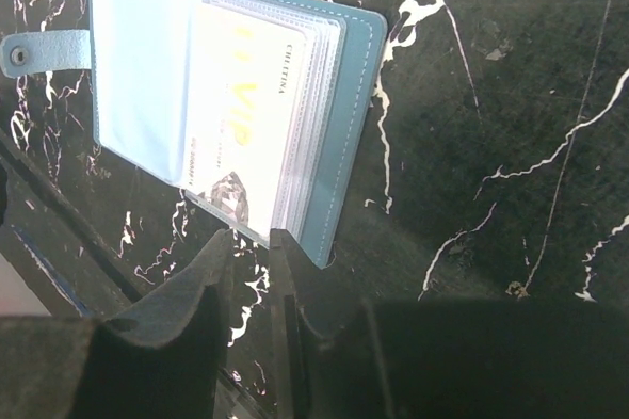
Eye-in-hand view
(1) Give the along-axis distance from the fingertip plane to the white credit card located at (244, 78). No need to be exact.
Solution: About 6 cm
